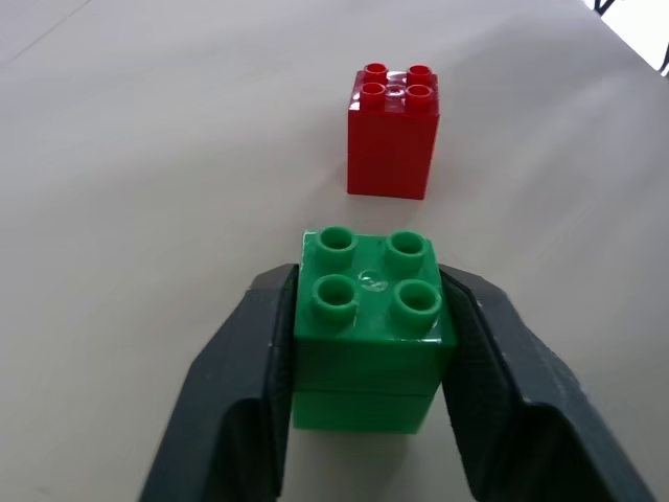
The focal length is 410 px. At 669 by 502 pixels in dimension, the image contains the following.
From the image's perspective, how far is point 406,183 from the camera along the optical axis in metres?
0.159

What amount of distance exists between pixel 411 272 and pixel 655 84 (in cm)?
21.1

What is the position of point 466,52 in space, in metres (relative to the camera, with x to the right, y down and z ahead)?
(0.078, -0.118, 0.240)

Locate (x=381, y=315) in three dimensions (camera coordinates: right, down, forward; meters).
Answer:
(0.009, 0.012, 0.079)

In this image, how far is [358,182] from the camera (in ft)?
0.532

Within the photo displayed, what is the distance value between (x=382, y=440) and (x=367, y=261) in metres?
0.041

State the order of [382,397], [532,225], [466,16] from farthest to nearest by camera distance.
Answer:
1. [466,16]
2. [532,225]
3. [382,397]

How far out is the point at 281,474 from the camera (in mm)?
73

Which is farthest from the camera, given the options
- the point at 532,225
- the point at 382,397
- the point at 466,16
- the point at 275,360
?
the point at 466,16

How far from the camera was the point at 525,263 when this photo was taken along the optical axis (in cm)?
13.6

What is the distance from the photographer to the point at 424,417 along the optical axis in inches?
3.55

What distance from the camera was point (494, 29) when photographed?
25.9 cm

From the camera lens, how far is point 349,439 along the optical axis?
93 mm

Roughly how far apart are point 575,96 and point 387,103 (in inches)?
4.74

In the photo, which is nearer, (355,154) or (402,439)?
(402,439)

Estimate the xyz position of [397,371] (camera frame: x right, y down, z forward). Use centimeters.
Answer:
(1.3, 2.4, 8.2)

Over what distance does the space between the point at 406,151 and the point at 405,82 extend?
0.030 m

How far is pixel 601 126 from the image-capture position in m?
0.186

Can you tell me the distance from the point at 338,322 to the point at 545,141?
6.00 inches

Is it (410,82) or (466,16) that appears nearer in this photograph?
(410,82)

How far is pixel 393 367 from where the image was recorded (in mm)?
81
